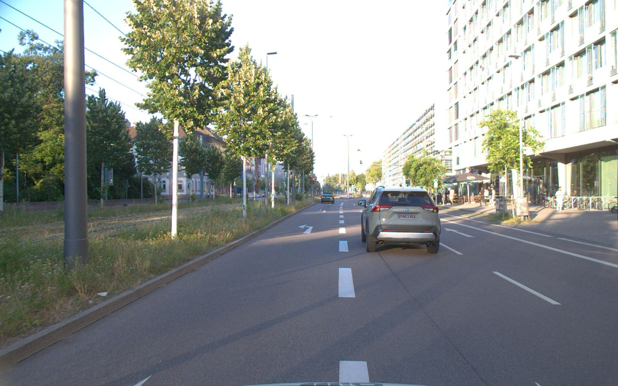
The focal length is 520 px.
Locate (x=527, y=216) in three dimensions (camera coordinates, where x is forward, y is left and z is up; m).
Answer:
(29.63, -12.17, -1.48)

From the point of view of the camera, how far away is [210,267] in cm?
1032

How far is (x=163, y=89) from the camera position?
13.1 m

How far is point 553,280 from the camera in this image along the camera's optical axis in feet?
30.7

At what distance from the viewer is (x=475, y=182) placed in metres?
69.5

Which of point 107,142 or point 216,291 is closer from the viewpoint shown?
point 216,291

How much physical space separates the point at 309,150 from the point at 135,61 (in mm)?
40243

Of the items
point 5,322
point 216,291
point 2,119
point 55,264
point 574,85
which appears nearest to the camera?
point 5,322

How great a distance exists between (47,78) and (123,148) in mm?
27777

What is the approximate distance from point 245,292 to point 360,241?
8.53 m

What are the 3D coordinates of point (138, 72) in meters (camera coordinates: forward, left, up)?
(13.21, 4.46, 2.85)

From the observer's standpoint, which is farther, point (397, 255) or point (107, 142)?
point (107, 142)

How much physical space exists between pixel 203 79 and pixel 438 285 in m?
8.11

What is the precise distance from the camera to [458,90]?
79227 millimetres

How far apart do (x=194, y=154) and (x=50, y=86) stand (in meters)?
17.7

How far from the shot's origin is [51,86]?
55.5 m

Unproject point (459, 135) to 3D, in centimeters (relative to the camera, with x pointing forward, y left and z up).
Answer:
(7916, -2208, 791)

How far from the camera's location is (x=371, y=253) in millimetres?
12789

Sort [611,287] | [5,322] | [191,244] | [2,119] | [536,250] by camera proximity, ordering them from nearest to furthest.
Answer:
[5,322] → [611,287] → [191,244] → [536,250] → [2,119]

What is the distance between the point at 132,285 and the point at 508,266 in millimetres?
7547

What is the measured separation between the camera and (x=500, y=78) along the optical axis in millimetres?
52493

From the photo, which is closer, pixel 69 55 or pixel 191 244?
pixel 69 55

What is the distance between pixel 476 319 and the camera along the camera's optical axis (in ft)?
20.7
